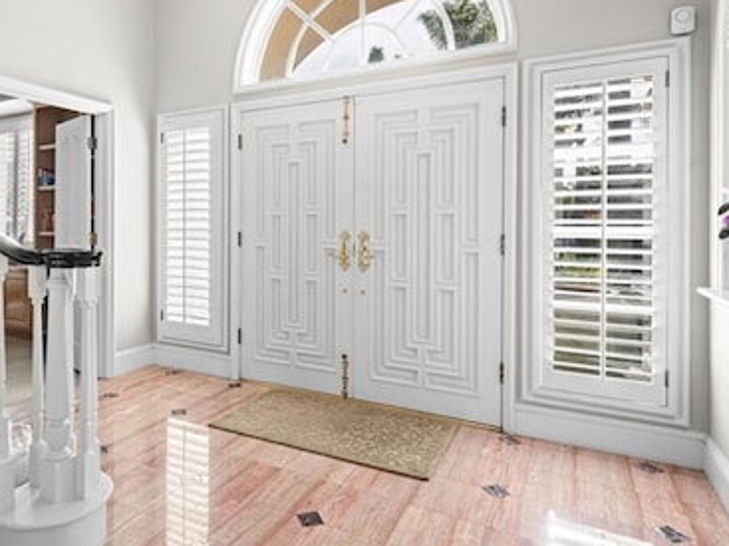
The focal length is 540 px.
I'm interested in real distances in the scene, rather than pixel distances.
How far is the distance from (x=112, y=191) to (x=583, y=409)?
334cm

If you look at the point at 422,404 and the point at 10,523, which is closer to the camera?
the point at 10,523

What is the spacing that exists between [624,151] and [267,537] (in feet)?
8.13

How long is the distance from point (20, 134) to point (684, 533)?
6723mm

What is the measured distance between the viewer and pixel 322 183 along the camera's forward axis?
3628 millimetres

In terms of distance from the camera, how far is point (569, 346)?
3.16m

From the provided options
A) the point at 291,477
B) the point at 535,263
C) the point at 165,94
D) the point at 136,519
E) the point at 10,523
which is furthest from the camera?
the point at 165,94

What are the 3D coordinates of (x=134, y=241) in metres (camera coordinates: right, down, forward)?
(-1.83, -0.25, 4.02)

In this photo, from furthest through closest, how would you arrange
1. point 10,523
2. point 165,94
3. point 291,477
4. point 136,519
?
point 165,94
point 291,477
point 136,519
point 10,523

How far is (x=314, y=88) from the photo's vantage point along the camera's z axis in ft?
11.8

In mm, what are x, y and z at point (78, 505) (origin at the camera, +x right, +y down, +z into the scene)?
(-1000, 807, 1808)

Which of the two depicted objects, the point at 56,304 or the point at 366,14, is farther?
the point at 366,14

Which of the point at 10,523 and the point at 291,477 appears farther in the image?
the point at 291,477

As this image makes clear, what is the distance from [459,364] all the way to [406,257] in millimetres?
703

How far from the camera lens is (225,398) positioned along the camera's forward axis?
11.8 feet

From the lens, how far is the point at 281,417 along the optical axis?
331cm

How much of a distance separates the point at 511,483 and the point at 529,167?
5.27 feet

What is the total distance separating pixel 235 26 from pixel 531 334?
288 centimetres

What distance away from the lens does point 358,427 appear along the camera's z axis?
323 centimetres

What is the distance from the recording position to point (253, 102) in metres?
3.74

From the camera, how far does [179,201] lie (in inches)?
160

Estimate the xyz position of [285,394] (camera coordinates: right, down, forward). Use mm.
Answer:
(-572, 820, 3746)

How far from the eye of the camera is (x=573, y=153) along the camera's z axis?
120 inches
